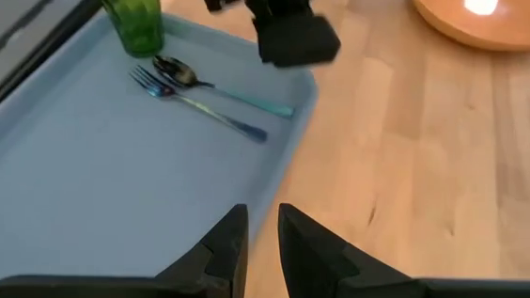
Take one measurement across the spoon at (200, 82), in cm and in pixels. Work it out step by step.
True span ≈ 20.5 cm
Edges: (153, 62), (282, 117)
Apparent span = √((282 − 153)² + (117 − 62)²) = 140 px
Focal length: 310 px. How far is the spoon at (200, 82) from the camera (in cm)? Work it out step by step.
Distance from the camera = focal length × true span / apparent span = 310 × 20.5 / 140 = 45.4 cm
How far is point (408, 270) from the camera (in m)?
0.320
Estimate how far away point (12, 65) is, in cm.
43.2
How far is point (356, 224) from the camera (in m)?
0.342
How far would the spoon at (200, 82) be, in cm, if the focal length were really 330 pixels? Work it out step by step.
Distance from the camera = focal length × true span / apparent span = 330 × 20.5 / 140 = 48.3 cm
